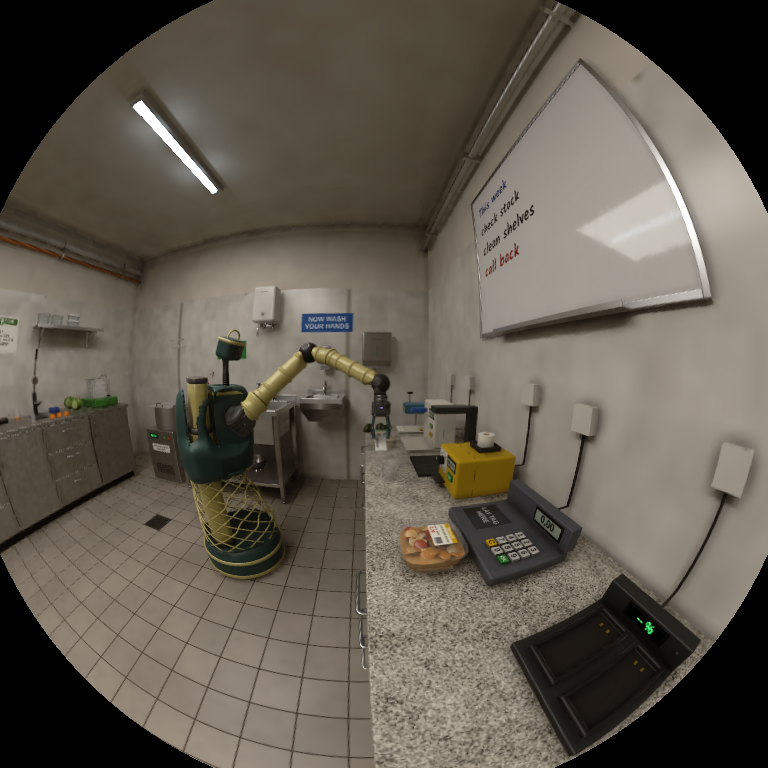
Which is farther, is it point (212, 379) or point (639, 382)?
point (212, 379)

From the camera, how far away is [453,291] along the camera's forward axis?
180.3 centimetres

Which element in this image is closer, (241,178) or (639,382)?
(639,382)

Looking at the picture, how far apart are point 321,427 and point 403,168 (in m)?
2.597

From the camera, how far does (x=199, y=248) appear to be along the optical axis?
233.5 cm

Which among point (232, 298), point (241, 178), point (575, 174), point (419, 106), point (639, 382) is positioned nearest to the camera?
point (639, 382)

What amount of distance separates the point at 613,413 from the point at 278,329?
2.761 m

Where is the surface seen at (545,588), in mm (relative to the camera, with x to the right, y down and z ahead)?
(370, 468, 359)

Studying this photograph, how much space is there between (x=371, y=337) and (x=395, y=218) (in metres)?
1.367

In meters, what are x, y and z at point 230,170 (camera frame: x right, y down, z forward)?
(-1.246, -1.733, 1.257)

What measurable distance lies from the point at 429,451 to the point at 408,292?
181.1 centimetres

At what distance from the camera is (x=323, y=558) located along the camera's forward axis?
1.396 metres

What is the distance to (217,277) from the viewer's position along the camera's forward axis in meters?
2.399

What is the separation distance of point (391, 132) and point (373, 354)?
197.0 centimetres

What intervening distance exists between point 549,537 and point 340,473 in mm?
2449

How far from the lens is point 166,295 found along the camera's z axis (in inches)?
92.35

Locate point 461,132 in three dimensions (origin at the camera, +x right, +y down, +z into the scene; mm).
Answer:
(521, -1689, 1039)

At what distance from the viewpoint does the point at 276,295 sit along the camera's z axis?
7.653 ft

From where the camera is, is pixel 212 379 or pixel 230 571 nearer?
pixel 230 571

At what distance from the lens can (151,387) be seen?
95.35 inches

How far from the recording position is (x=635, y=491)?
0.361m

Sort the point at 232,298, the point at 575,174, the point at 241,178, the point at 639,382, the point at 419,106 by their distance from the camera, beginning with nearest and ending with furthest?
the point at 639,382 → the point at 575,174 → the point at 419,106 → the point at 241,178 → the point at 232,298

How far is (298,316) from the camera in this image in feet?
8.256
